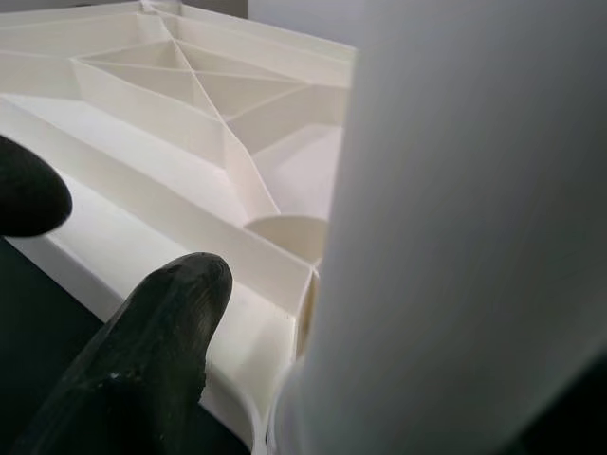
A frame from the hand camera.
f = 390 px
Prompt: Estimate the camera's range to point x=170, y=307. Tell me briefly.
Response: 6.9 cm.

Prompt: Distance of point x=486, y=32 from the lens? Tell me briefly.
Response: Close to 7.6 cm.

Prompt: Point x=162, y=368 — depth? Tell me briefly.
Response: 6.0 cm, roughly.

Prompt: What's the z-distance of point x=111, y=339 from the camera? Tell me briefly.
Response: About 6.1 cm from the camera.

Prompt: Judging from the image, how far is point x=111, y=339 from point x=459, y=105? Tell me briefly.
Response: Roughly 7.7 cm.

